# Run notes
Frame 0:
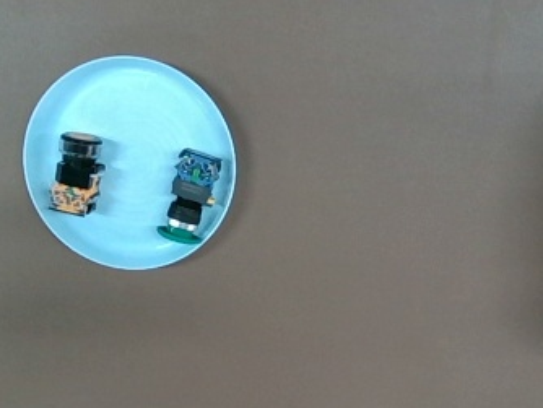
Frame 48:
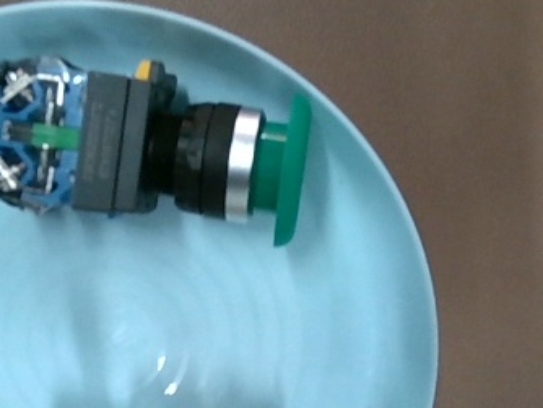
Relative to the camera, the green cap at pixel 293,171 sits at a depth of 15 cm.
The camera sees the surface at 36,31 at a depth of 16 cm.
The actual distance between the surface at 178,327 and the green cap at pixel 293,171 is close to 6 cm.
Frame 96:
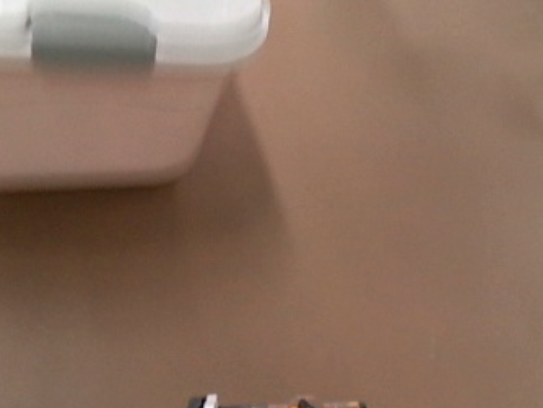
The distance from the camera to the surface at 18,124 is 39 cm.
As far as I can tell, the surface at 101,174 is 47 cm from the camera.
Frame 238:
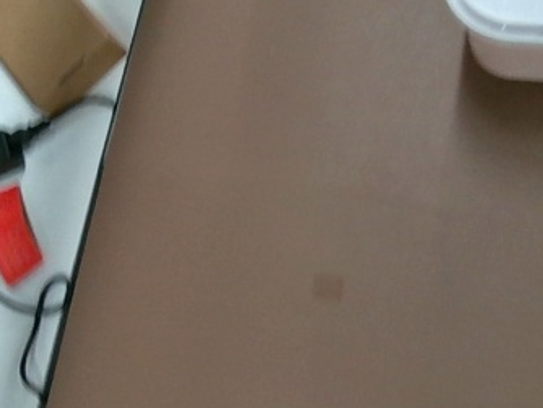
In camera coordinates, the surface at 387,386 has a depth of 59 cm.
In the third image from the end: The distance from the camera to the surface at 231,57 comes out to 16 cm.
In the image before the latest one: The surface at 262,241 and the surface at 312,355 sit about 10 cm from each other.
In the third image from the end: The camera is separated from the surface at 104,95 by 15 cm.
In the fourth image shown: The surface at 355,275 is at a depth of 62 cm.
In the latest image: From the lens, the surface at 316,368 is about 61 cm away.
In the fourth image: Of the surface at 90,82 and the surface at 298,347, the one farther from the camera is the surface at 90,82.
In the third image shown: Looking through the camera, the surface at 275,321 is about 44 cm away.
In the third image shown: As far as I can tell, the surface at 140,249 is 45 cm from the camera.
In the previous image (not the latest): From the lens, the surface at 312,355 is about 43 cm away.
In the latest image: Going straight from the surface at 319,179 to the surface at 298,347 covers 17 cm.
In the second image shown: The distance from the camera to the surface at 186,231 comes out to 18 cm.
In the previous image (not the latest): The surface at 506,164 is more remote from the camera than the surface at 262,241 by 15 cm.
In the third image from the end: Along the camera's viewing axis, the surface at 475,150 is 18 cm out.
